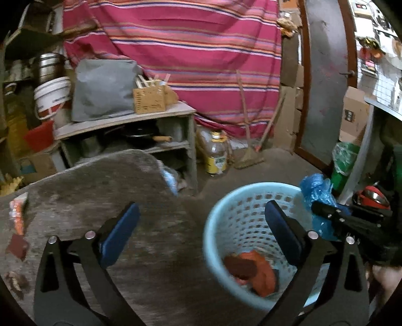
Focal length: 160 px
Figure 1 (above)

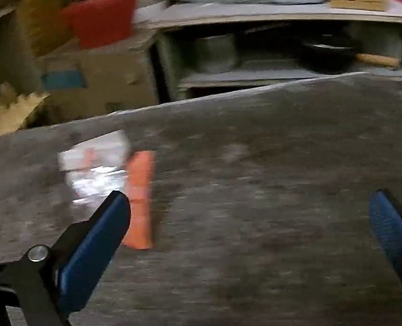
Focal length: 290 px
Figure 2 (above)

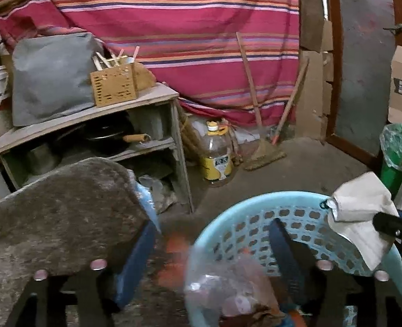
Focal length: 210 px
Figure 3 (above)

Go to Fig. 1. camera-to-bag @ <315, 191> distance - 16.9 cm.
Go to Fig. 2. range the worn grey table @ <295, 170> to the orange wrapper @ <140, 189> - 15.5 cm.
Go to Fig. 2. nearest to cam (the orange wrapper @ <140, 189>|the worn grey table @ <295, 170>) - The orange wrapper.
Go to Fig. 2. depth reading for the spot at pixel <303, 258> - 21.6 cm.
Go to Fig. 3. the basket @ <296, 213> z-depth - 27.7 cm.
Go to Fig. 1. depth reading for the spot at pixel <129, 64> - 61.9 cm.
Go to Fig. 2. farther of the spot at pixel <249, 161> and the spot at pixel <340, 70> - The spot at pixel <340, 70>.
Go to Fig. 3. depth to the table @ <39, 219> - 27.6 cm.
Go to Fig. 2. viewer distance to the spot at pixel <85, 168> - 29.7 cm.
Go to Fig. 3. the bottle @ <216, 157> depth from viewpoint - 107.1 cm.
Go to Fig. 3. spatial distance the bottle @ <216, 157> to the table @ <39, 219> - 88.0 cm.
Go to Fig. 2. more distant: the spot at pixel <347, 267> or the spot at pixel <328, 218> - The spot at pixel <328, 218>.
